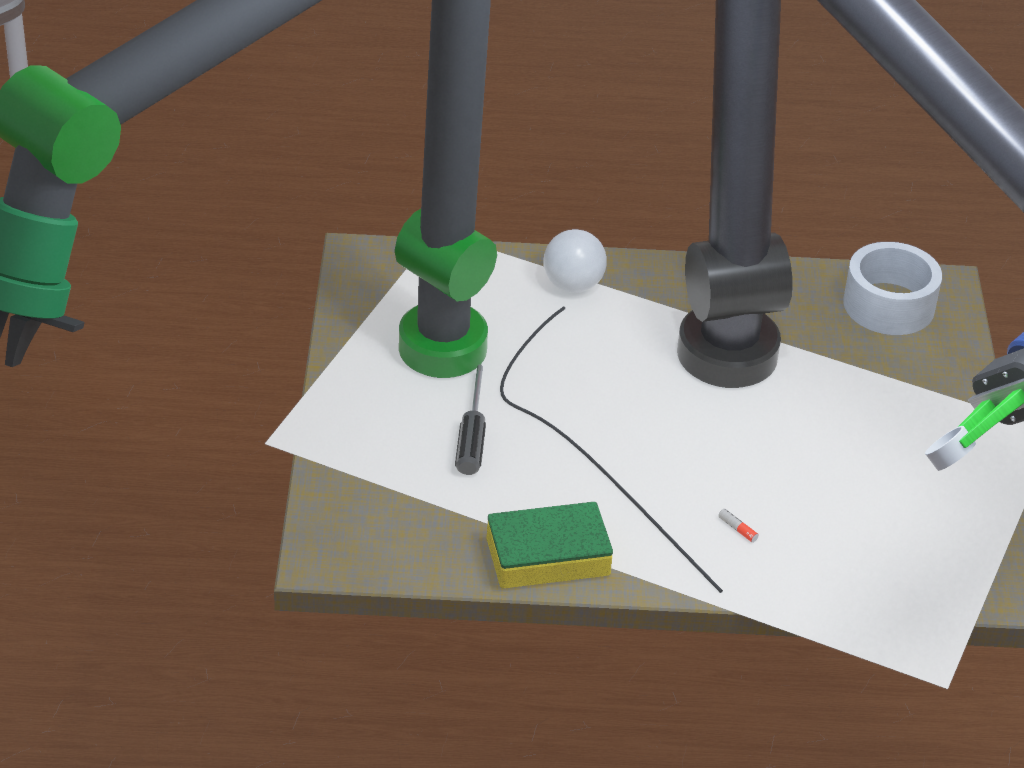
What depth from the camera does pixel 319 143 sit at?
3.89m

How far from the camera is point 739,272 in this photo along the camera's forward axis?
2261 mm

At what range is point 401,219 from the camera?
3743 mm

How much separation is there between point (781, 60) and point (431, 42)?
6.977ft

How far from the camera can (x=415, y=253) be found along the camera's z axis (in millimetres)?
2254

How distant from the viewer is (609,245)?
3.72 m

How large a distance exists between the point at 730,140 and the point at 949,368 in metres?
0.37

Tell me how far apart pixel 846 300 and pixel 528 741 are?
32.09 inches

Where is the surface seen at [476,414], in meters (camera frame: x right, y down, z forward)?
(-0.035, 0.030, 2.255)

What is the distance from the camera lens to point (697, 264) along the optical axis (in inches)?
89.95

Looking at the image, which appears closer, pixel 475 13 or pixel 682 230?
pixel 475 13

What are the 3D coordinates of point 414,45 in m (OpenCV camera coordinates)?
(-0.175, -0.607, 4.126)

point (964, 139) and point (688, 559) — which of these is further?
point (688, 559)

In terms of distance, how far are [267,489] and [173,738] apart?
464 millimetres

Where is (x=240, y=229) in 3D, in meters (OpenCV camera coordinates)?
(-0.437, -0.249, 3.705)

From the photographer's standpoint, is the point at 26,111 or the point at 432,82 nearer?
the point at 26,111

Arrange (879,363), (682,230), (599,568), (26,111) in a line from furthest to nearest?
(682,230) > (879,363) > (599,568) > (26,111)

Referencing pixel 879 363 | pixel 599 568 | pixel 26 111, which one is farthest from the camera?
pixel 879 363

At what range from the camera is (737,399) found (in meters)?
2.32

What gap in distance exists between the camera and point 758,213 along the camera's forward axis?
2.24 meters

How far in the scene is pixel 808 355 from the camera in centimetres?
238.0

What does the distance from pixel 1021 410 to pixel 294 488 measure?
711 mm

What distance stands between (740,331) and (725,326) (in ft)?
0.05
